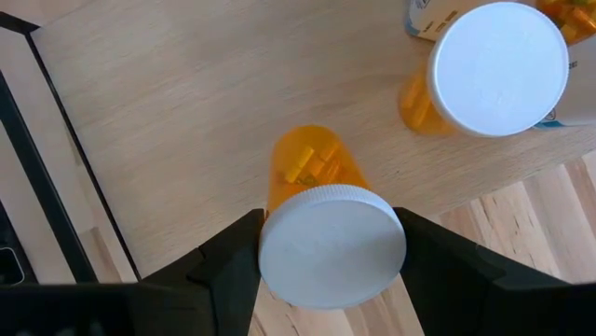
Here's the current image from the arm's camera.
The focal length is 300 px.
- Need depth of the point at (400, 140) from the camera. Tell me briefly.
- Roughly 6.7 inches.
- What is the depth value of the point at (431, 313)? Tell me briefly.
- Roughly 3.1 inches from the viewpoint.
- Which of the point at (302, 116) or the point at (307, 227) is the shorter distance from the camera? Answer in a sentence.
- The point at (307, 227) is the nearer one.
- What's the depth to the point at (31, 271)? Tell me briefly.
- 13.6 inches from the camera.
- distance camera the point at (441, 29)
Answer in a sentence.
- The point at (441, 29) sits about 5.8 inches away.
- Find the depth of the point at (396, 98). Tell me briefly.
- Estimated at 6.7 inches.
- Give an estimate of the distance between the point at (400, 140) and the point at (31, 271). Tell me briefly.
- Just about 17.1 inches.
- How far is the point at (441, 29) located from the point at (307, 227)? Tell me briefly.
- About 5.0 inches.
